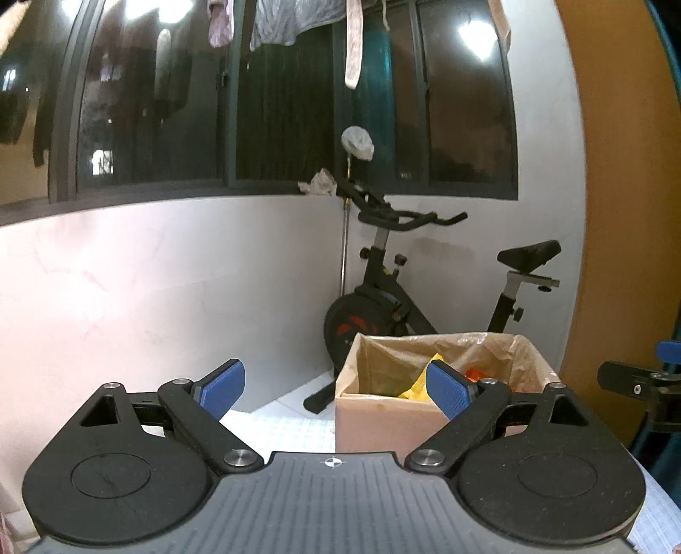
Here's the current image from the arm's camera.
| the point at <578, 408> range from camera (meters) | 0.070 |
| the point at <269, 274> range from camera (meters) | 1.391 |
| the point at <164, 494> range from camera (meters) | 0.043 |
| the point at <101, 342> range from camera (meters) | 0.832 |
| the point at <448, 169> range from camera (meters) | 1.457 |
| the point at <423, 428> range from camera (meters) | 0.332 |
